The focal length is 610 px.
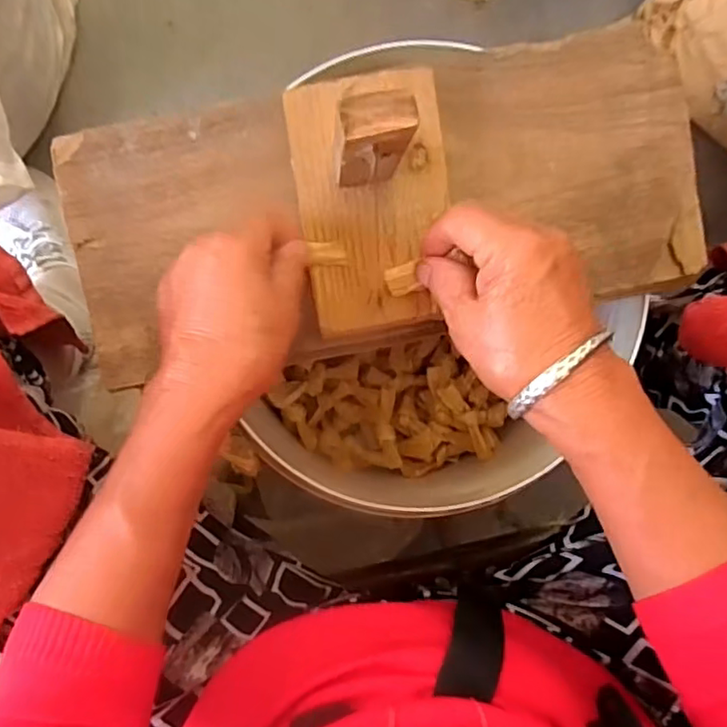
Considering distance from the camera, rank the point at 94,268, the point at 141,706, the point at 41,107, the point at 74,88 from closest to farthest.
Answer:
the point at 141,706, the point at 94,268, the point at 41,107, the point at 74,88

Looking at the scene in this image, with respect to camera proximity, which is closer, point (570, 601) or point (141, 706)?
point (141, 706)

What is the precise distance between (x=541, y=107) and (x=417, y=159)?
0.293 ft

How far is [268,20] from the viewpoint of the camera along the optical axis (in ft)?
2.480

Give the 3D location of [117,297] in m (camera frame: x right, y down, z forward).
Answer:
(-0.157, -0.039, 0.391)

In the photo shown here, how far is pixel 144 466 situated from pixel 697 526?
26.4cm

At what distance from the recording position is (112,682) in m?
0.275

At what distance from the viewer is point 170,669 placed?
0.352 metres

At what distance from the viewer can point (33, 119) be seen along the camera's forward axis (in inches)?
24.49

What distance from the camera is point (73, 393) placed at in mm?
548

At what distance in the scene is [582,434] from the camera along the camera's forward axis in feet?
0.960

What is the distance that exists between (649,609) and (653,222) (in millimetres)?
240

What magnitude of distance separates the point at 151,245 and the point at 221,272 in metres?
0.110

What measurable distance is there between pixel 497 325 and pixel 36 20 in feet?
1.798

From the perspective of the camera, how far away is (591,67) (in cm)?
41.2

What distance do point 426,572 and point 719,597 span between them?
0.916ft

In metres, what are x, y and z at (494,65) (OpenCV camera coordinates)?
(0.079, -0.176, 0.409)

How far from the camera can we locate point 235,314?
30.5 centimetres

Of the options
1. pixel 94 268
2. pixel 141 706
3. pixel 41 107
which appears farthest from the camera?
pixel 41 107

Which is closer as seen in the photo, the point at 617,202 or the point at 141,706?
the point at 141,706

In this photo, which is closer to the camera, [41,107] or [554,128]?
[554,128]

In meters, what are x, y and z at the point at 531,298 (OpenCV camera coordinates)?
(0.079, -0.028, 0.299)

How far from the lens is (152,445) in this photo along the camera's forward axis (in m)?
0.289
